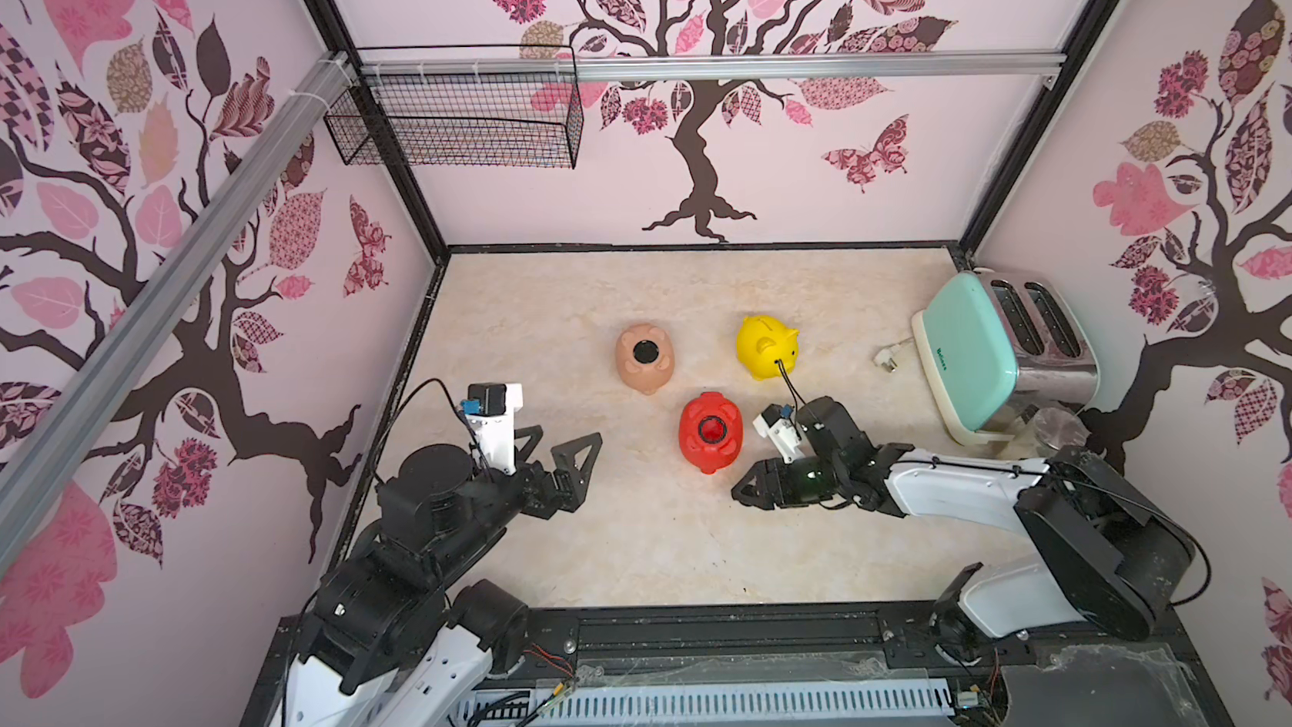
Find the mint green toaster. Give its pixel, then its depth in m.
(998, 350), 0.851 m
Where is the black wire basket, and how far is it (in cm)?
(399, 123), 122.7 cm
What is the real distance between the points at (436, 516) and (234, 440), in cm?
43.4
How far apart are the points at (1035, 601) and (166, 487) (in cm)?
91.5
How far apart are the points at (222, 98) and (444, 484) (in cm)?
59.5
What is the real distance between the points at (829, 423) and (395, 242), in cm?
88.5
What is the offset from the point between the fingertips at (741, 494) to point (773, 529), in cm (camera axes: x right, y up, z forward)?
4.9, -5.6, 0.5
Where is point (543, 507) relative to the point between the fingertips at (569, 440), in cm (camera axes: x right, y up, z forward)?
-0.6, -4.3, -9.9
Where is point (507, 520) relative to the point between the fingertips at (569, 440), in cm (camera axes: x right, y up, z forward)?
-3.7, -4.9, -11.8
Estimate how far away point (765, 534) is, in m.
0.857
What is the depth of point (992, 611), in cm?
61.2
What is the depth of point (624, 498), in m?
0.889
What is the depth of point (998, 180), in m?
1.133
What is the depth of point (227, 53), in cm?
69.2
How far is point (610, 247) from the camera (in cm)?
127.0
